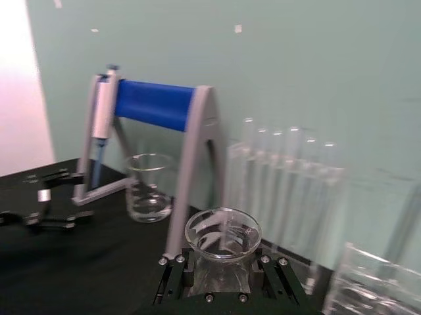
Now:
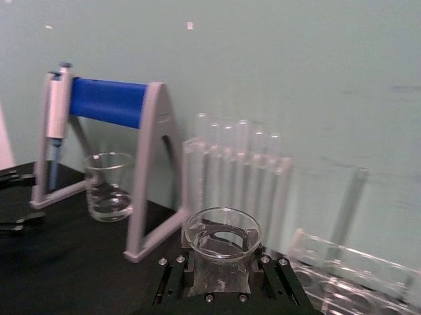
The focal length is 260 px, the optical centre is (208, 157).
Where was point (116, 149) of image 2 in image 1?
[156, 151]
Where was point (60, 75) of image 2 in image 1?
[108, 77]
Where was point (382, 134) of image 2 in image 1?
out of view
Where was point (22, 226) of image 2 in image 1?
[73, 224]
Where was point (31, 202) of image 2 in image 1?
[73, 198]
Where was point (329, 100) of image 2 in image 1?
[392, 108]
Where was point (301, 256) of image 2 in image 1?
[350, 272]
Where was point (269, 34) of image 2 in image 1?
[325, 37]
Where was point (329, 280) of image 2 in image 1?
[382, 301]
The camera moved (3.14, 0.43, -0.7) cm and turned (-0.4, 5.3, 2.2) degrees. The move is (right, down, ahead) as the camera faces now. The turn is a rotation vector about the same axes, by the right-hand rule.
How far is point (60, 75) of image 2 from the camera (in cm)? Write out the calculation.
Same point in image 1: (108, 77)
Lens distortion: small
Without the rotation = (108, 77) rotated by (0.4, -5.3, -2.2) degrees = (76, 76)
Parallax in x = 76 - 60 = 16 px
Pixels from centre = 76 - 208 = -132 px
Depth = (focal length * move right - pixels from centre * move ahead) / parallax = (260 * 3.14 - (-132) * (-0.7)) / 16 = (816.4 - 92.4) / 16 = 724 / 16 = 45.2 cm
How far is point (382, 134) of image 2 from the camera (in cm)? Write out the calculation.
Same point in image 1: out of view, so can't triangulate
Estimated depth ~ 31.4 cm
